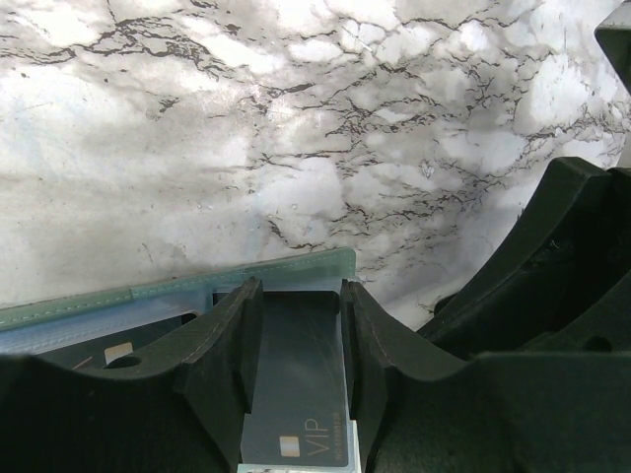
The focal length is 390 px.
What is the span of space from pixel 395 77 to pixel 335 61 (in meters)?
0.034

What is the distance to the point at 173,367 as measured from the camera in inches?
2.62

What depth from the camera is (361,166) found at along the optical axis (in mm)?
182

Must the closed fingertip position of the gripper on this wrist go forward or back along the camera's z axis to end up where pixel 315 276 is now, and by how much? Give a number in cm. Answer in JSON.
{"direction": "forward", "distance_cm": 3.5}

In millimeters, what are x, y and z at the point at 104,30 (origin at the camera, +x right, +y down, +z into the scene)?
(-67, -66, 119)

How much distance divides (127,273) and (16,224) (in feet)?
0.121

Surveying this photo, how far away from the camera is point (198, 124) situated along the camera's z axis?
140mm

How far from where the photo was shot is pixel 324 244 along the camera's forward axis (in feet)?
0.602

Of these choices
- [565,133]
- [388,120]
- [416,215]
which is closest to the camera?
[388,120]

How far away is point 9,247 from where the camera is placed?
0.121 meters

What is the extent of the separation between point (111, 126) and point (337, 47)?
0.308 ft

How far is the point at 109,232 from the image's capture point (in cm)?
13.4

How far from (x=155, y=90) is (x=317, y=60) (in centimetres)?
6.6

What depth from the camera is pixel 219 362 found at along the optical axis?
0.279 ft

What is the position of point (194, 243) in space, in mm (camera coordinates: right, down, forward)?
(-48, 1, 151)

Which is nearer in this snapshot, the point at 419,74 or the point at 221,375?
the point at 221,375

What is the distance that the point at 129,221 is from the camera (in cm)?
13.7

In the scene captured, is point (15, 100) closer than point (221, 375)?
No

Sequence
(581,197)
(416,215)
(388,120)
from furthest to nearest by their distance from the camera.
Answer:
(416,215) → (388,120) → (581,197)

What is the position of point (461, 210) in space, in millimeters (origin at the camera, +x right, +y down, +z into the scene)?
(85, -18, 228)

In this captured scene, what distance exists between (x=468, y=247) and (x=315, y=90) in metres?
0.141

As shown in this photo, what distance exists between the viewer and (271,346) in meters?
0.164

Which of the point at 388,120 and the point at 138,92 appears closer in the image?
the point at 138,92

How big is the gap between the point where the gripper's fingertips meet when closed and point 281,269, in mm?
26

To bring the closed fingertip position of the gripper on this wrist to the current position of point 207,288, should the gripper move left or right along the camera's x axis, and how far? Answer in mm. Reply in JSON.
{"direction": "left", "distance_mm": 38}

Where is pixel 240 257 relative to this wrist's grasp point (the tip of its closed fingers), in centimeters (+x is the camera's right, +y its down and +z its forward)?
(-2.6, -1.2, 1.3)
